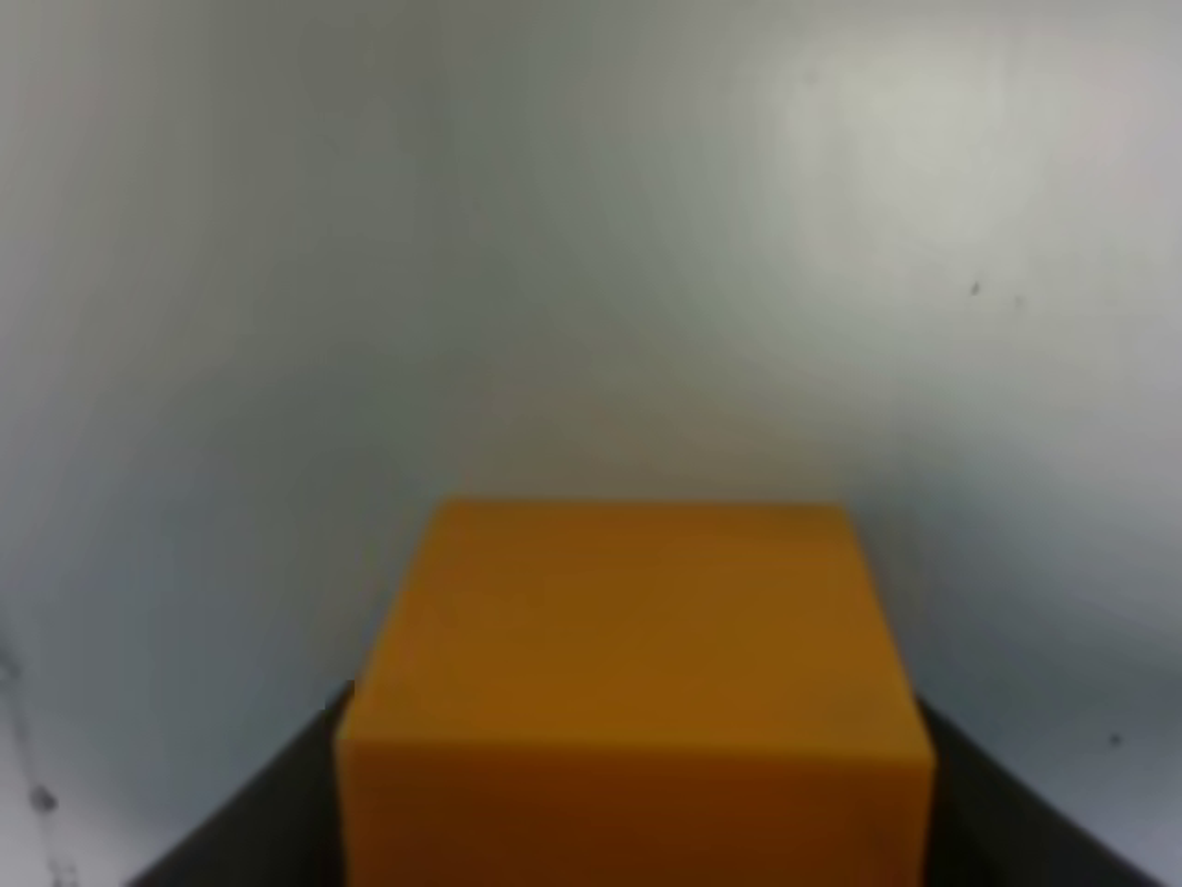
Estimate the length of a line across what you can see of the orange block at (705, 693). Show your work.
Actual size ≈ 3.9 cm
Edge pixels: (355, 693), (911, 693)
Size in the image = 911 - 355 = 556 px
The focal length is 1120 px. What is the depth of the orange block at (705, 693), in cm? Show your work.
Distance = focal length × actual size / size in the image = 1120 × 3.9 / 556 = 7.9 cm
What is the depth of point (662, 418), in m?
0.107
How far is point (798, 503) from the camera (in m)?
0.110
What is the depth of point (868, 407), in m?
0.105
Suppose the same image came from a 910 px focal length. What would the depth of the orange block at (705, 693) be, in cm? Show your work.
Distance = focal length × actual size / size in the image = 910 × 3.9 / 556 = 6.4 cm
